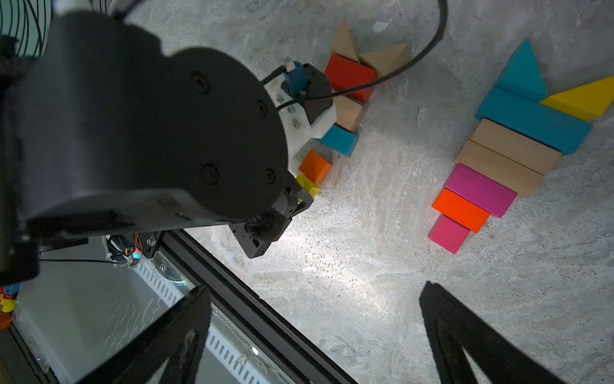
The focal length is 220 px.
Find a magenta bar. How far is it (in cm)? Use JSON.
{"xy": [480, 189], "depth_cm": 23.2}
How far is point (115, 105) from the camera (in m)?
0.062
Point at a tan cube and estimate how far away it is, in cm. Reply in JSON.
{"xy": [349, 113], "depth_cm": 26.6}
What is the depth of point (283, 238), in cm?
31.6
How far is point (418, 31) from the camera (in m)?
0.269
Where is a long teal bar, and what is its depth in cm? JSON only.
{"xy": [534, 119], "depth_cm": 21.7}
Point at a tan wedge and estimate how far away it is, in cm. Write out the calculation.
Position in the image: (343, 42)
Opposite edges: (330, 47), (352, 40)
Size in pixels = sqrt((352 - 330)**2 + (47 - 40)**2) = 23 px
True size ~ 2.9 cm
Distance = focal length * true size / size in pixels = 220 * 2.9 / 23 = 27.7 cm
